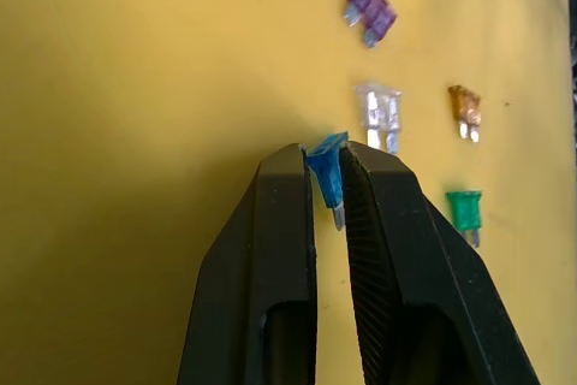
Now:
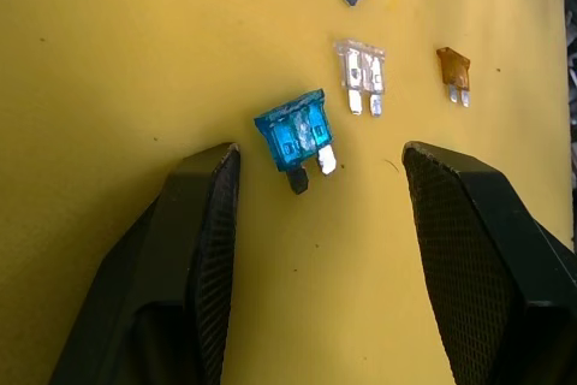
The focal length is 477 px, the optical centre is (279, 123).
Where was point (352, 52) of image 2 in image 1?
[371, 93]
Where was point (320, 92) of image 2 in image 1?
[346, 133]
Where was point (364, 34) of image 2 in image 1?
[382, 75]
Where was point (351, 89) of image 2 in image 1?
[370, 129]
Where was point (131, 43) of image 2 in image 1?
[175, 93]
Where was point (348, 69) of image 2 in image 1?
[367, 109]
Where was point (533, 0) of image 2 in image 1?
[539, 33]
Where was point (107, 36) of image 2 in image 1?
[154, 87]
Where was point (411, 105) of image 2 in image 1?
[425, 142]
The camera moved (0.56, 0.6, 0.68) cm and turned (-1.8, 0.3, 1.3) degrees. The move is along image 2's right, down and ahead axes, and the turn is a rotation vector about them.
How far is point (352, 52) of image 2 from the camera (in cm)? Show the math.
Match in image 1: (371, 93)
Lens distortion: small
Corrected for the turn = (371, 93) rotated by (1.8, -0.3, -1.3) degrees = (368, 76)
Shift in y = 76 - 52 = 24 px
Pixels from centre = 76 - 123 = -47 px
Depth = (focal length * move down - pixels from centre * move ahead) / shift = (477 * 0.6 - (-47) * 0.68) / 24 = (286.2 - (-31.96)) / 24 = 318.16 / 24 = 13.3 cm
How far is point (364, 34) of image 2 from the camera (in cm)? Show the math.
Match in image 1: (382, 75)
Lens distortion: small
Corrected for the turn = (382, 75) rotated by (1.8, -0.3, -1.3) degrees = (378, 58)
Shift in y = 58 - 34 = 24 px
Pixels from centre = 58 - 123 = -65 px
Depth = (focal length * move down - pixels from centre * move ahead) / shift = (477 * 0.6 - (-65) * 0.68) / 24 = (286.2 - (-44.2)) / 24 = 330.4 / 24 = 13.8 cm
